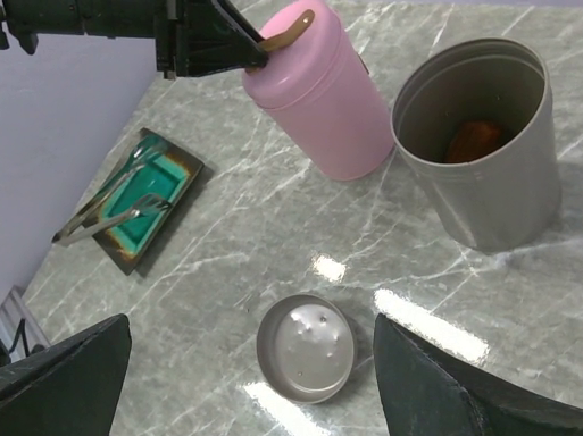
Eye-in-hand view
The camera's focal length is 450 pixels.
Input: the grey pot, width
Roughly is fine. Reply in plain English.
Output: It's about 10 cm across.
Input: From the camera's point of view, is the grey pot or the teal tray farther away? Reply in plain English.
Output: The more distant is the teal tray.
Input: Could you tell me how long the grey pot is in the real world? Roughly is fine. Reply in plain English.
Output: Approximately 18 cm.
